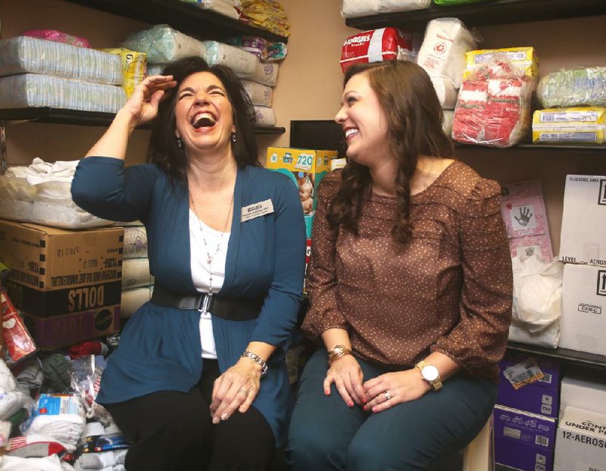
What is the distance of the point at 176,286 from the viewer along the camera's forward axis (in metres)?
1.62

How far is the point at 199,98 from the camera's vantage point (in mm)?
1688

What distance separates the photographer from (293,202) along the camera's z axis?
5.58ft

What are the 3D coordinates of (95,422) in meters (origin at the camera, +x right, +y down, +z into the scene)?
(-0.64, 0.58, 1.71)

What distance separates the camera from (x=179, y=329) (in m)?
1.59

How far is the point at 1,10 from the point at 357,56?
1415 mm

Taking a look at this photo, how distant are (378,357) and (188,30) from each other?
2054 millimetres

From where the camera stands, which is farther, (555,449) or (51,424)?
(555,449)

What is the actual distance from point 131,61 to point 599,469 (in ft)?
7.62

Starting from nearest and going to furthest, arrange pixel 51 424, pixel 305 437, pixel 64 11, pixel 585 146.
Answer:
pixel 305 437 → pixel 51 424 → pixel 585 146 → pixel 64 11

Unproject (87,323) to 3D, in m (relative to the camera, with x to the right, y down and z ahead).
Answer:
(-0.78, 0.32, 2.01)

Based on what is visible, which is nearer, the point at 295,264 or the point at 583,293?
the point at 295,264

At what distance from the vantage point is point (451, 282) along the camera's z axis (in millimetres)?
1466

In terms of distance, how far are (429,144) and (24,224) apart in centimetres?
145

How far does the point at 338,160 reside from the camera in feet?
8.06

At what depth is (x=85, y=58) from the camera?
6.72ft

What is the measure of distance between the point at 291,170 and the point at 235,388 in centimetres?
129

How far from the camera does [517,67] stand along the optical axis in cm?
208

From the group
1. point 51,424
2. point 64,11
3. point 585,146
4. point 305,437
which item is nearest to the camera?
point 305,437

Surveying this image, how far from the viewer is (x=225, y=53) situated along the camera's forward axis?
259cm

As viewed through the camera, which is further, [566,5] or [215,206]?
[566,5]

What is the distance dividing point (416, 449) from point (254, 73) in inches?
84.8

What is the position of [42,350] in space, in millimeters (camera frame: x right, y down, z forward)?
(-906, 402, 1939)
